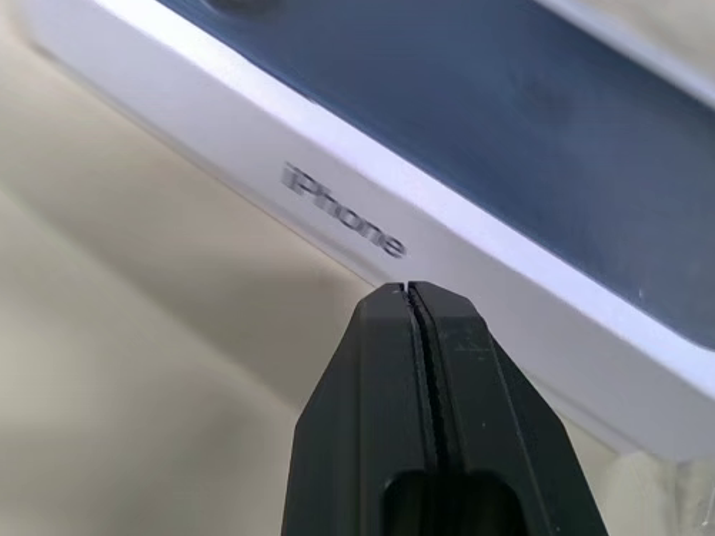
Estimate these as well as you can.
Estimate the distance between the camera and the spot at [260, 281]. Give it in centimeters.
Answer: ~12.6 centimetres
Give the depth of the spot at [154, 250] relative to the camera. Give it in centimeters.
Answer: ~12.4 centimetres
Depth estimate for the spot at [497, 347], please. Give it in centimeters.
Answer: ~7.3 centimetres
Distance of the spot at [557, 101] from camera < 8.1 centimetres? Yes or no?
Answer: no
